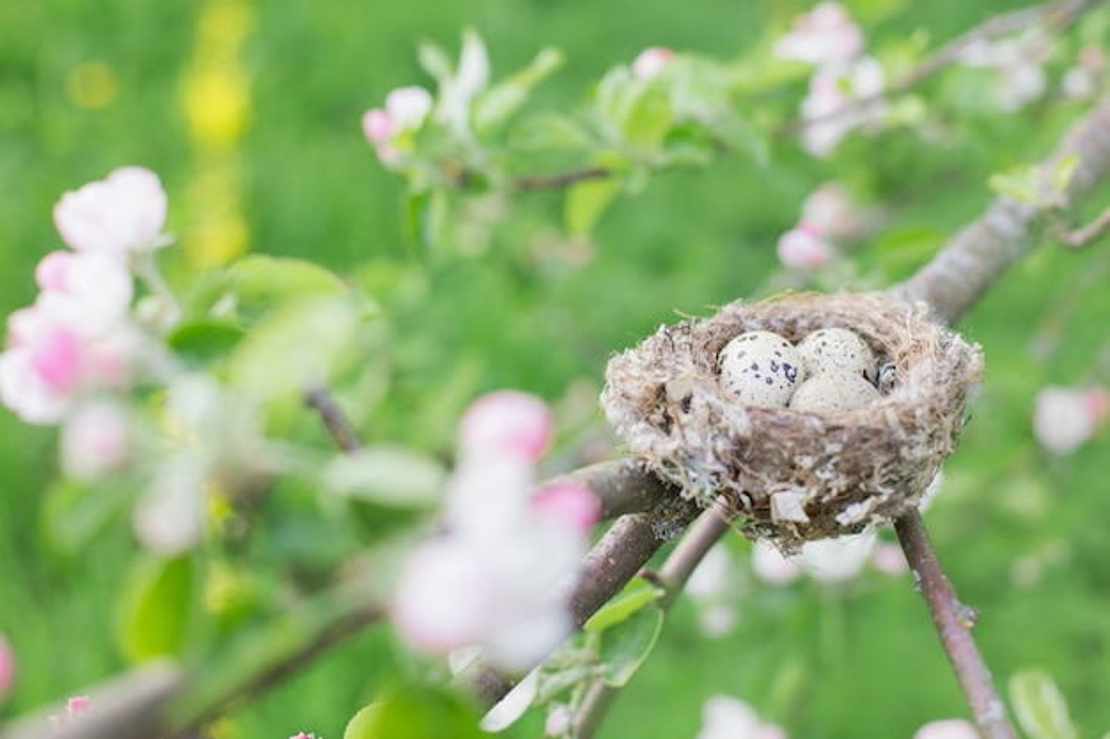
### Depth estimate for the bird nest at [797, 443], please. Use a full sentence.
The distance from the camera to the bird nest at [797, 443] is 69.3 cm.

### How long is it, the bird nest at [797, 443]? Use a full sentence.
Taking its longest dimension, the bird nest at [797, 443] measures about 12.0 cm.

